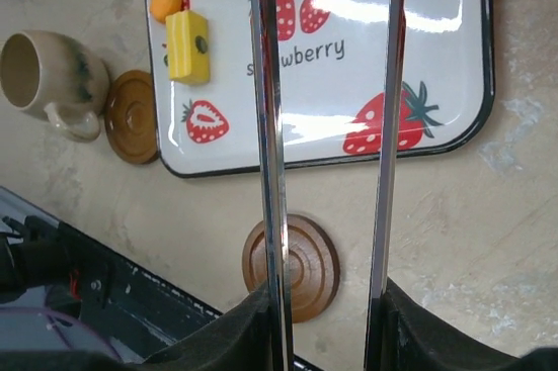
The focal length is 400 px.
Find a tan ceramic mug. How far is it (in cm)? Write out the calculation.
Pixel: (53, 78)
Edges: (36, 116), (79, 42)
Apparent size = √((79 - 36)² + (116 - 42)²) = 86 px
Actual size ≈ 9.9 cm
Depth = focal length · actual size / apparent size = 400 · 9.9 / 86 = 46.0 cm
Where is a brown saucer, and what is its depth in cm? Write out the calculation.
Pixel: (129, 116)
Edges: (126, 72), (133, 163)
Apparent size = √((133 - 126)² + (163 - 72)²) = 91 px
Actual size ≈ 10.7 cm
Depth = focal length · actual size / apparent size = 400 · 10.7 / 91 = 47.0 cm
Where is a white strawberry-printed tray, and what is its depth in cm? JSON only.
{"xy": [331, 27], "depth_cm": 35.6}
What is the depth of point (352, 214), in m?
0.370
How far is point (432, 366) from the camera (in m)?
0.062
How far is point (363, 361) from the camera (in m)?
0.383
